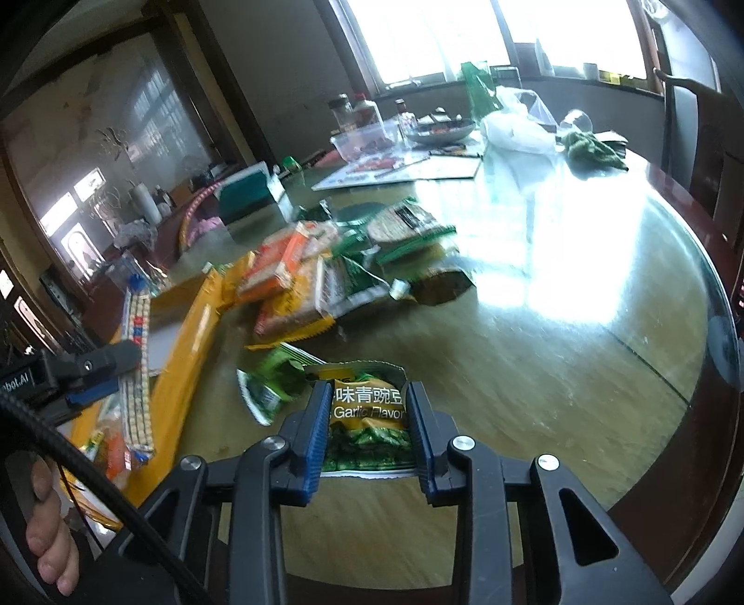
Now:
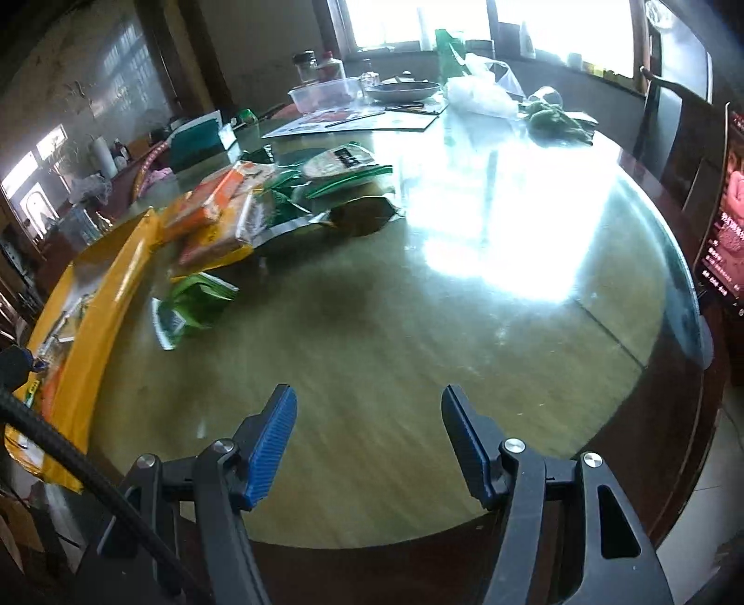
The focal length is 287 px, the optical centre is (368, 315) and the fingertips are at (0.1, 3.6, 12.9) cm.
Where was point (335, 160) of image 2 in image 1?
[398, 220]
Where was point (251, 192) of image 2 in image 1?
[320, 257]
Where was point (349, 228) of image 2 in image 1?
[428, 299]
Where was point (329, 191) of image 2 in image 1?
[397, 255]
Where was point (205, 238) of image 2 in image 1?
[281, 306]
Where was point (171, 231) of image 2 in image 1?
[242, 297]
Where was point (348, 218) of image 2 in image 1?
[428, 292]
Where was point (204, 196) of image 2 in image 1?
[273, 262]
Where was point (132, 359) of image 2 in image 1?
[209, 420]
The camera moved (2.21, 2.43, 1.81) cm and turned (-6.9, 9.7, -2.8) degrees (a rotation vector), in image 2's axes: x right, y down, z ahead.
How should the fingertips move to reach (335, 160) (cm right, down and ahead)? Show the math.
In image 1: (398, 220)
Lens distortion: too large to triangulate
Depth by eye ≈ 26.4 cm
Right of the camera ≈ -3.4 cm
Down from the camera ≈ -15.9 cm
From the fingertips = (right, down, depth) - fingertips = (-3.4, -15.9, 26.4) - (0.1, 3.6, 12.9) = (-3.5, -19.5, 13.5) cm
Would closing now pinch that exact spot? no
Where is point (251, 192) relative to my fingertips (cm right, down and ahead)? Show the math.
In image 1: (320, 257)
Lens distortion: too large to triangulate
Depth by eye ≈ 23.2 cm
Right of the camera ≈ -10.9 cm
Down from the camera ≈ -11.3 cm
From the fingertips = (right, down, depth) - fingertips = (-10.9, -11.3, 23.2) - (0.1, 3.6, 12.9) = (-11.0, -14.9, 10.3) cm
Would closing now pinch that exact spot? no
